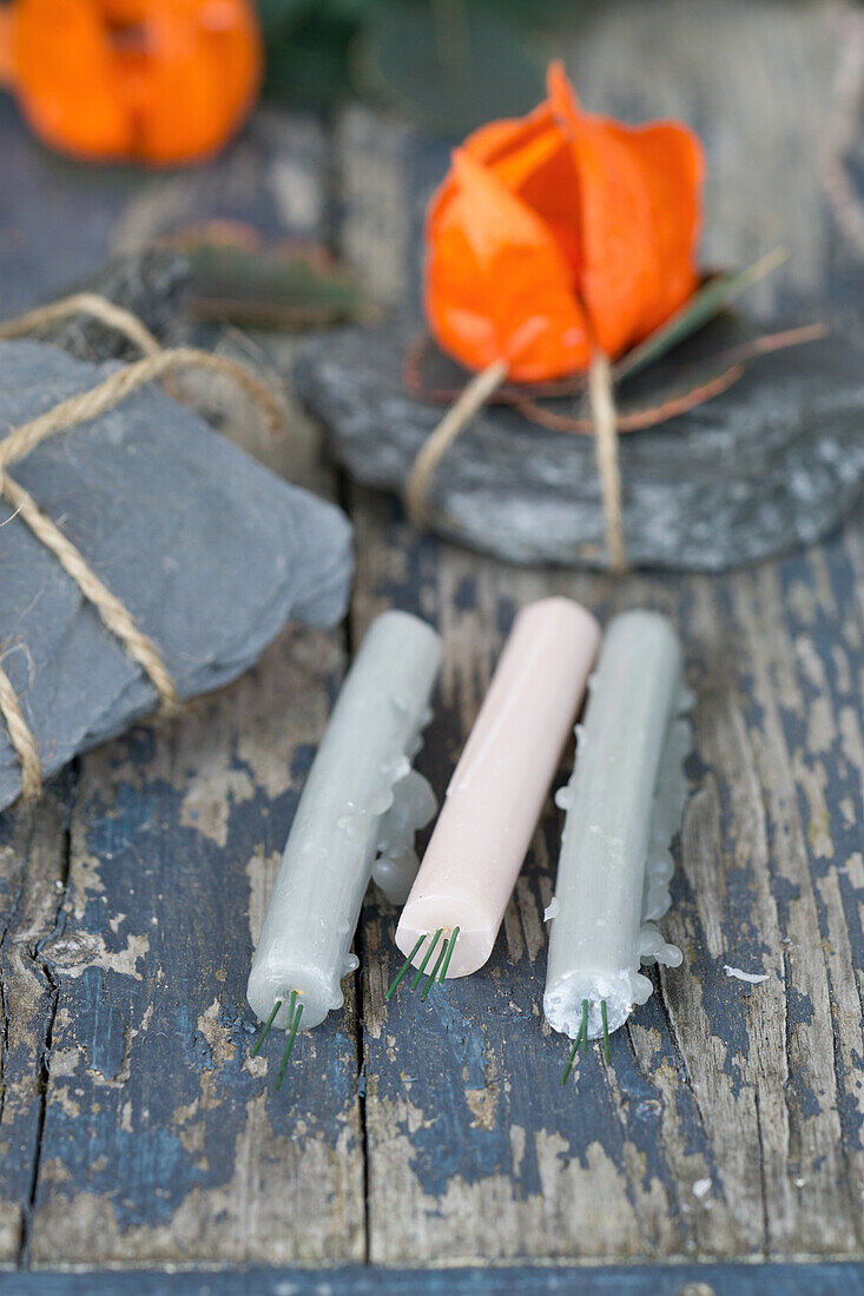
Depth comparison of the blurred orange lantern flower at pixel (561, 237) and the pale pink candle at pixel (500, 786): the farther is the blurred orange lantern flower.
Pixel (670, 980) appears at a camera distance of 371mm.
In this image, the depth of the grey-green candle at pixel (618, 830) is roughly 370mm.
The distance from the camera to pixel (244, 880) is 387mm.
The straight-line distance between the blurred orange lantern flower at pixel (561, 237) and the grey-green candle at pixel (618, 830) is 149mm.
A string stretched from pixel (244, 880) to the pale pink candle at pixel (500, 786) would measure 57mm.
